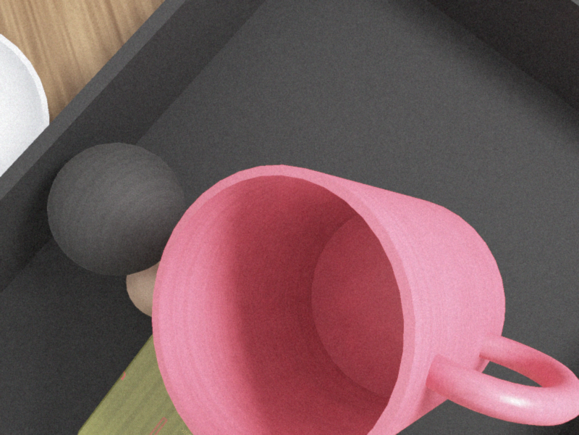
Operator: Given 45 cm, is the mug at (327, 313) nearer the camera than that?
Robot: Yes
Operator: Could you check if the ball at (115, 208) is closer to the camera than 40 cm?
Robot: Yes
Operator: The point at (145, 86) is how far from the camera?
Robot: 30.7 cm
